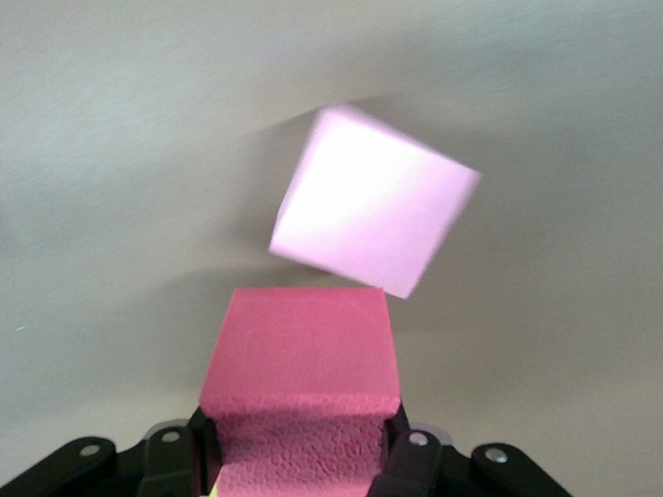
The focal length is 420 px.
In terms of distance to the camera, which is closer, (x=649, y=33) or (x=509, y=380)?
(x=649, y=33)

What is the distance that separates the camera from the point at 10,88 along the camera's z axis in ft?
0.649

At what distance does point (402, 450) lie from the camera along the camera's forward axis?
109 mm

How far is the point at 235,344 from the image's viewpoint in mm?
140

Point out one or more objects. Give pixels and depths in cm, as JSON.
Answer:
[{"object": "red block", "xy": [300, 360], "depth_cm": 13.4}]

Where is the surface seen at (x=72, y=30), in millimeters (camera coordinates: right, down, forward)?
(-118, -99, 191)

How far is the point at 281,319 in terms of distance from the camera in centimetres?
15.3

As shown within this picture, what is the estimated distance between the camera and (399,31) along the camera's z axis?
19.9cm

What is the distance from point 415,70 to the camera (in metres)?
0.205

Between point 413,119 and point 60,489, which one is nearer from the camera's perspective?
point 60,489

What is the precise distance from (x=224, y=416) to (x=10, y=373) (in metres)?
0.209

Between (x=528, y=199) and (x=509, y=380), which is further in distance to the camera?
(x=509, y=380)

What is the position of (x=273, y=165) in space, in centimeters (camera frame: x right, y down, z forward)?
(-3.0, -4.3, 21.7)

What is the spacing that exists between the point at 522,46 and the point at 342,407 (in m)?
0.189

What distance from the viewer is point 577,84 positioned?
8.31 inches

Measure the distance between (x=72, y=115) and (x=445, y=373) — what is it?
25.4 centimetres

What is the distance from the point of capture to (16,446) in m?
0.269

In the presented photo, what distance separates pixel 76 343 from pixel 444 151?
23.7cm
